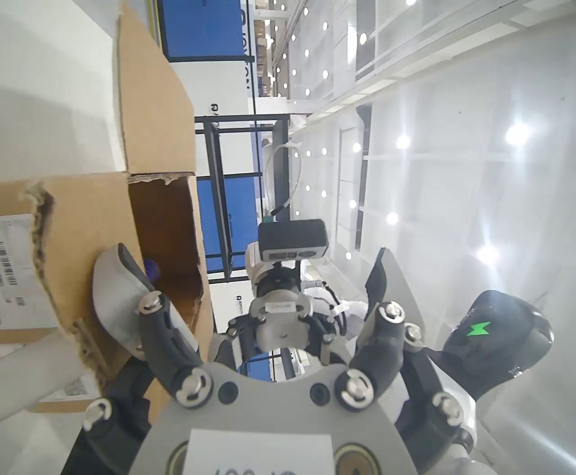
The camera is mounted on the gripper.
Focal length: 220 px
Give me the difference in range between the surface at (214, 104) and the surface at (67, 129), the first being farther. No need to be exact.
2.4 m
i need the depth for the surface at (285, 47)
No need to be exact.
5.7 m
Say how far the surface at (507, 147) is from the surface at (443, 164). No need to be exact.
0.9 m
